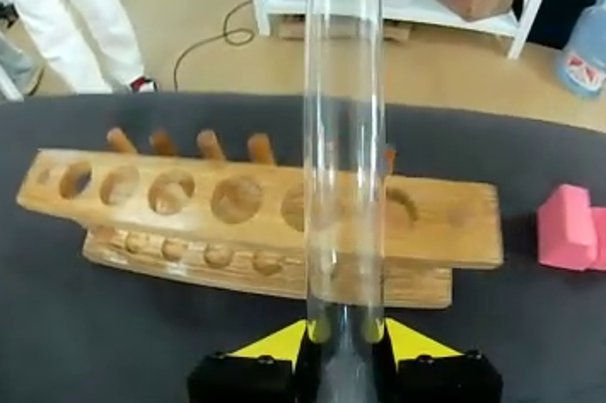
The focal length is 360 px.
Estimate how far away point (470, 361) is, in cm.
7.8
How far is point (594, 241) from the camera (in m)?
0.20
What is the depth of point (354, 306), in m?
0.09
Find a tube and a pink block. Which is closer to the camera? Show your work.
Tube: at (342, 106), depth ≈ 8.8 cm
Pink block: at (567, 243), depth ≈ 19.1 cm
Comparison: 8.8 < 19.1
Closer: tube
